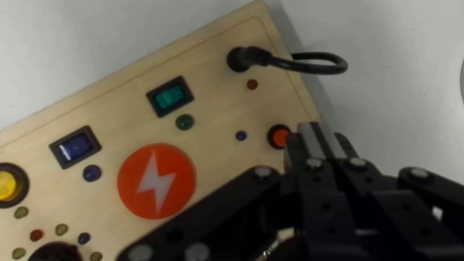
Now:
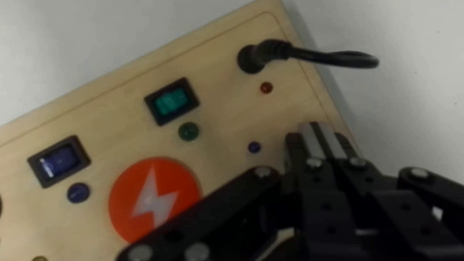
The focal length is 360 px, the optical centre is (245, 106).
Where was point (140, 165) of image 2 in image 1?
[143, 151]
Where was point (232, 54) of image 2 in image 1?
[223, 55]
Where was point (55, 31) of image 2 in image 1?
[67, 30]
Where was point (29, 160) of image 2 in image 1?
[50, 146]
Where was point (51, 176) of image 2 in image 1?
[69, 160]
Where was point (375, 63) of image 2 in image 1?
[344, 68]
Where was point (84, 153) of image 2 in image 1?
[96, 140]
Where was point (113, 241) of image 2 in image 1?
[121, 213]
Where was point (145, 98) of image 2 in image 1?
[147, 93]
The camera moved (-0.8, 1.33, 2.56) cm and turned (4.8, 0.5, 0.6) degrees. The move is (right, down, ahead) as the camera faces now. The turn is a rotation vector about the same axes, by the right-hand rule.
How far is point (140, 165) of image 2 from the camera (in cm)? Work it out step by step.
Same point in image 1: (143, 151)
Lens distortion: small
Corrected for the turn = (143, 151) rotated by (-4.8, -0.5, -0.6) degrees = (139, 183)
Shift in y = 183 - 165 = 18 px
Pixels from centre = 183 - 106 = 77 px
Depth = (focal length * move down - pixels from centre * move ahead) / shift = (360 * 1.33 - 77 * 2.56) / 18 = (478.8 - 197.12) / 18 = 281.68 / 18 = 15.6 cm
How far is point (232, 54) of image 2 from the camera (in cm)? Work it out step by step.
Same point in image 1: (223, 55)
Lens distortion: small
Corrected for the turn = (223, 55) rotated by (-4.8, -0.5, -0.6) degrees = (220, 86)
Shift in y = 86 - 54 = 32 px
Pixels from centre = 86 - 106 = -20 px
Depth = (focal length * move down - pixels from centre * move ahead) / shift = (360 * 1.33 - (-20) * 2.56) / 32 = (478.8 - (-51.2)) / 32 = 530 / 32 = 16.6 cm
